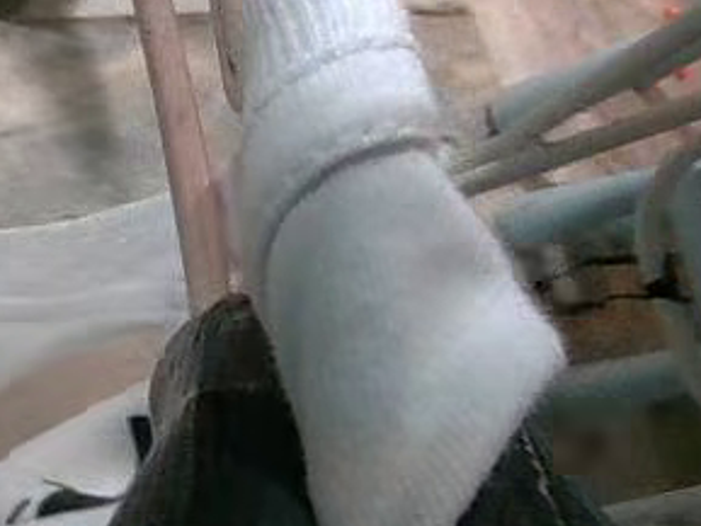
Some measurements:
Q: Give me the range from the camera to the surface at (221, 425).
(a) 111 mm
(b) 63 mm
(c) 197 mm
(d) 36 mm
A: b
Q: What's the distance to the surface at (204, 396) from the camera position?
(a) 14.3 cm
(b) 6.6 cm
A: b
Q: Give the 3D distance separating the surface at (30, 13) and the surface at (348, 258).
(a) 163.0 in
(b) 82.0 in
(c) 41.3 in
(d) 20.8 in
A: c
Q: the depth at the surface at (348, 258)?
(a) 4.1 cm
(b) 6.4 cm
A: b
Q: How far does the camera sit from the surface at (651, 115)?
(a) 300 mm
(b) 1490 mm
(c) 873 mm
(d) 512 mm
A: c
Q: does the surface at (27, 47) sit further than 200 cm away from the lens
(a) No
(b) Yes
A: a
